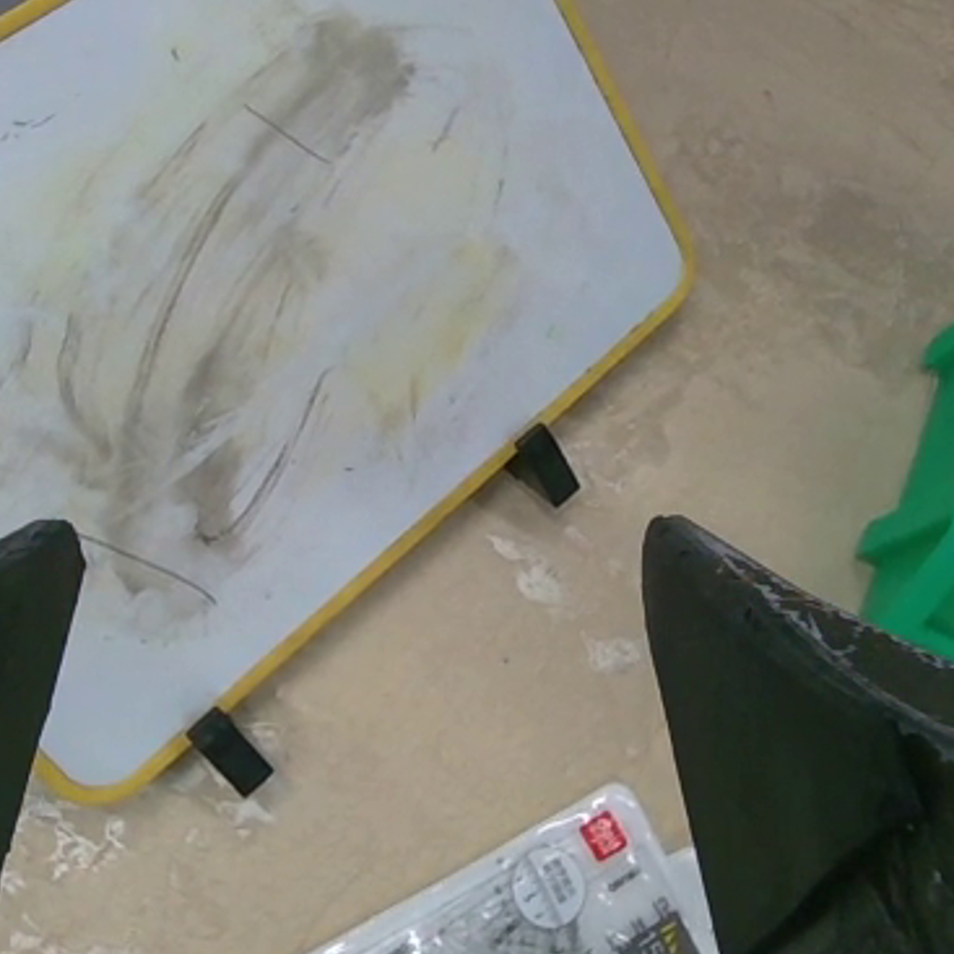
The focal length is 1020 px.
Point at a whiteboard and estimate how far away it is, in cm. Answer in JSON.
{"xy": [219, 261], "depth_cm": 31.6}
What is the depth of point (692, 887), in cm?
33.8
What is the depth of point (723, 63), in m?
0.476
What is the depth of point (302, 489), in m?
0.336
